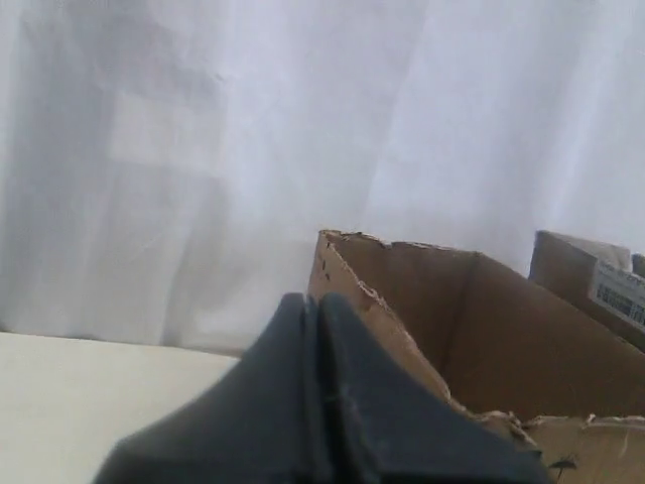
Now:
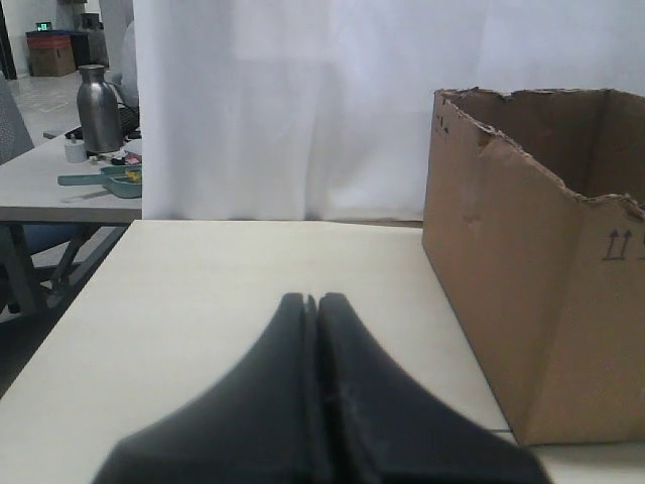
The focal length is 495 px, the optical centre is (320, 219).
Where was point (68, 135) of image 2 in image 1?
out of view
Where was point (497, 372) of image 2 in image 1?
out of view
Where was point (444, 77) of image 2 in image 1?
[331, 210]
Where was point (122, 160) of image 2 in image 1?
out of view
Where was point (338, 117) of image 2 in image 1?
[216, 237]
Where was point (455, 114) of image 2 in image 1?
[338, 264]
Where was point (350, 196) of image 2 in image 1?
[217, 320]
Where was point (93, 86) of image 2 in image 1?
out of view
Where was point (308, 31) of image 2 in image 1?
[197, 145]
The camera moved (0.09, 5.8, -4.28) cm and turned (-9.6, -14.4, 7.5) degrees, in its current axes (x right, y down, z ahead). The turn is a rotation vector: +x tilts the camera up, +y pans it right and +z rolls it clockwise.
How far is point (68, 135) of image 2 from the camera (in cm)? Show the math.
Match in image 1: out of view, so can't triangulate
Estimated depth: about 97.1 cm
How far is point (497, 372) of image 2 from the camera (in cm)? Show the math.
Match in image 1: out of view, so can't triangulate
Estimated depth: about 39.4 cm
